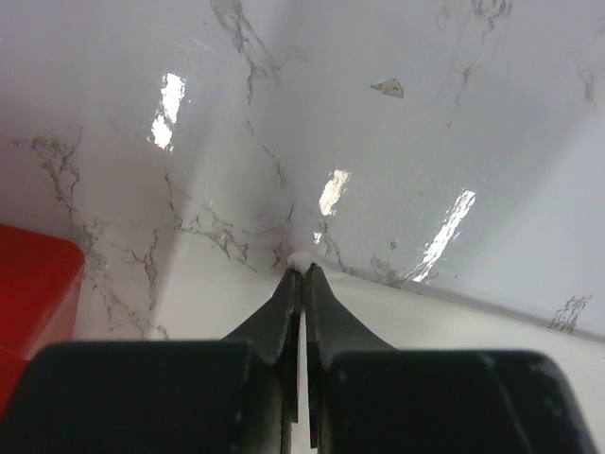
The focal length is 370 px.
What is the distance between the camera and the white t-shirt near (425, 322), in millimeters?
Estimated at 177mm.
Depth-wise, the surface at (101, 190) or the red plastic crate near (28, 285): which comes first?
The red plastic crate near (28, 285).
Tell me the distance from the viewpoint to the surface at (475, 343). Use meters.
0.189m or so.
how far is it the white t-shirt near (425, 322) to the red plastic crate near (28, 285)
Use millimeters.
Just about 157mm.
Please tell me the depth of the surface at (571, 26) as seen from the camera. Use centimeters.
Estimated at 12.4cm.
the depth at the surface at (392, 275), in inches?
6.4in.
